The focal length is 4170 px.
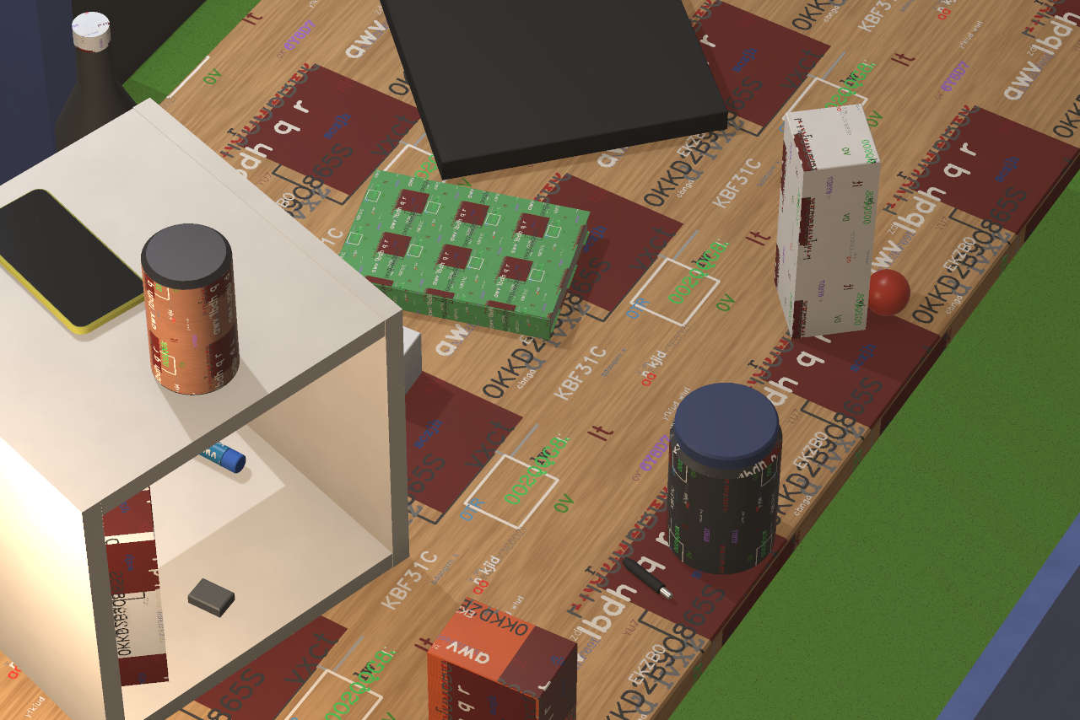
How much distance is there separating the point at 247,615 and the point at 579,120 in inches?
24.31

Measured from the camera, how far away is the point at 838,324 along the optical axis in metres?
3.515

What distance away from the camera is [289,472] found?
339.3cm

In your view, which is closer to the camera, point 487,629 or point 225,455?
point 487,629

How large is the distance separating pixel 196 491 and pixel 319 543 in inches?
4.55

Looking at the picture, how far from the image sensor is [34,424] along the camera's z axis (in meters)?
3.061

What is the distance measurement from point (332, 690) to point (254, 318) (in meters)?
0.321

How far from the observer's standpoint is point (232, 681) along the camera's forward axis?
3268 millimetres

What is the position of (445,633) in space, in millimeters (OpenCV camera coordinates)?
(-71, 204, 3111)

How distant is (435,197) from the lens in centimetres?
359.5

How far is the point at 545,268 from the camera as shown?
3538 millimetres

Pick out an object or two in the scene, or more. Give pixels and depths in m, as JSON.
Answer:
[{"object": "plug", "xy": [646, 577], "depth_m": 3.330}, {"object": "jar", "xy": [723, 479], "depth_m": 3.251}]

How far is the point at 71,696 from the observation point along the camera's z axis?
126.63 inches

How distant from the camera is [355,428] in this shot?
3270 millimetres

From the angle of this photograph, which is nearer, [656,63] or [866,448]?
[866,448]

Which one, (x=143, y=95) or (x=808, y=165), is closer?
(x=808, y=165)

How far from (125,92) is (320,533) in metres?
0.396

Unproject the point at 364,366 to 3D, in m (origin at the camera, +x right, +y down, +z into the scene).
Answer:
(-0.134, 0.005, 3.201)
